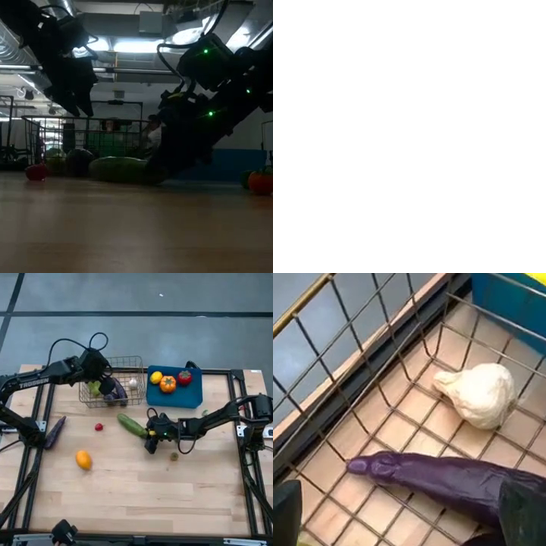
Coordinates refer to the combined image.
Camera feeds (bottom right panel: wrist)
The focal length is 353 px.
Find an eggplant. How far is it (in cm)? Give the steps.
Position in the image: (456, 480)
Endpoints: (465, 513), (478, 460)
Apparent size = √((478 − 465)² + (513 − 460)²) = 55 px
Actual size ≈ 3.4 cm
Distance = focal length × actual size ÷ apparent size = 353 × 3.4 ÷ 55 = 21.8 cm
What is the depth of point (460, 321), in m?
0.307
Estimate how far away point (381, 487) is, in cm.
25.9
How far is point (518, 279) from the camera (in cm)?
25.1
